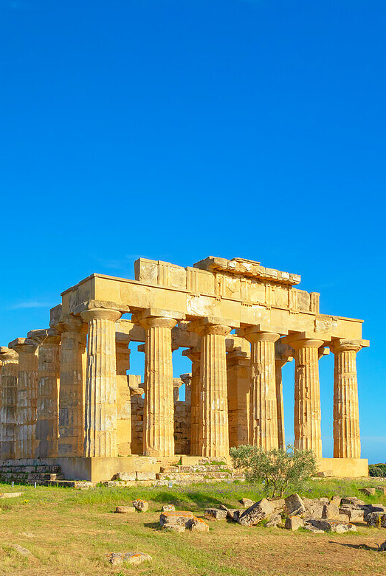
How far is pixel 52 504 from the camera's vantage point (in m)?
18.7

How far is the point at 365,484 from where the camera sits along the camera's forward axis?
26201 millimetres

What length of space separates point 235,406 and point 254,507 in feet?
66.0

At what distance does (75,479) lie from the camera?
2461 cm

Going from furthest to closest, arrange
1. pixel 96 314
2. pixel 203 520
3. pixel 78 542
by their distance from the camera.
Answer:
pixel 96 314
pixel 203 520
pixel 78 542

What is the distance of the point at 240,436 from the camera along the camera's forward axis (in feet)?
116

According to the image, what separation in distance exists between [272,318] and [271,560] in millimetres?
19408

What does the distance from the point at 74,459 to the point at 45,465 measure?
7.03ft

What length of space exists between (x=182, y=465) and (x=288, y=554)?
1310 cm

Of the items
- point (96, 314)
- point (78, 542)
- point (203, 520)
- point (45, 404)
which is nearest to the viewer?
point (78, 542)

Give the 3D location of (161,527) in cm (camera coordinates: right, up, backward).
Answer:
(-73, -549, -1499)

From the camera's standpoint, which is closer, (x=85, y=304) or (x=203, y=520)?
(x=203, y=520)

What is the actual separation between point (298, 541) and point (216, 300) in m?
16.0

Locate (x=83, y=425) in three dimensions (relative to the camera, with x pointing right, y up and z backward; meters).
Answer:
(-4.71, -5.92, -27.98)

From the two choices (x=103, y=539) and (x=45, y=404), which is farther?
(x=45, y=404)

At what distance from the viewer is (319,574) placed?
35.8 feet

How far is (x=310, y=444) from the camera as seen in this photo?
3162cm

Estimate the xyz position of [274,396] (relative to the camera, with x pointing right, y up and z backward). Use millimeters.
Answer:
(3760, -5048, -30580)

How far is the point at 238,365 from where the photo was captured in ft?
119

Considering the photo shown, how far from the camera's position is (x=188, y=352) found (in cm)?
3595

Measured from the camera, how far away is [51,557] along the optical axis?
1170 cm

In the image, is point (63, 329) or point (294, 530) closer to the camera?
point (294, 530)

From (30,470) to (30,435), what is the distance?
538cm
